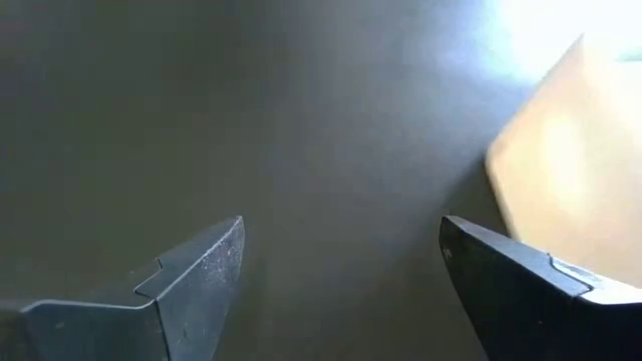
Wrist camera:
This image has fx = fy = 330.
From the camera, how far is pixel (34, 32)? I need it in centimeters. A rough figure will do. Somewhere near 20 centimeters.
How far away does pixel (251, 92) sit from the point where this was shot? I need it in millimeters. Roughly 193 millimeters from the viewpoint.
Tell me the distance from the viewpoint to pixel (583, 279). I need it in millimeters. Around 64 millimeters.
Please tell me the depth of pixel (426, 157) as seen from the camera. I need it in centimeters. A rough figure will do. Maybe 19 centimeters.
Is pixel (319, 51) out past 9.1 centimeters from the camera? yes
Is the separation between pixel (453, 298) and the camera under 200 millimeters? yes
